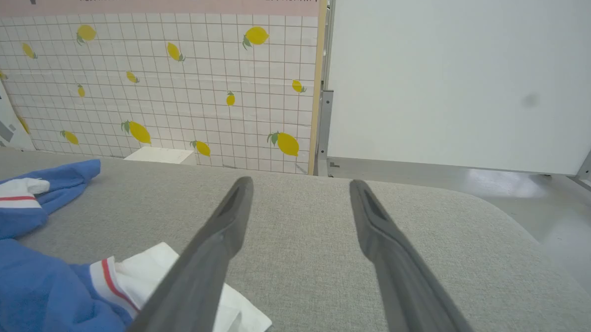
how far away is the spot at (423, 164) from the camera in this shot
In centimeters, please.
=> 109.6 cm
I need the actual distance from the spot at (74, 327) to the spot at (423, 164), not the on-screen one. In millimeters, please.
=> 1191 mm
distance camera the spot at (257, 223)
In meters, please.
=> 0.293 m
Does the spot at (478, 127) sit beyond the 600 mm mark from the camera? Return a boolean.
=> True
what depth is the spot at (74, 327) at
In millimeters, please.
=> 147 mm
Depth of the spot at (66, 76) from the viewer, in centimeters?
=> 86.8 cm
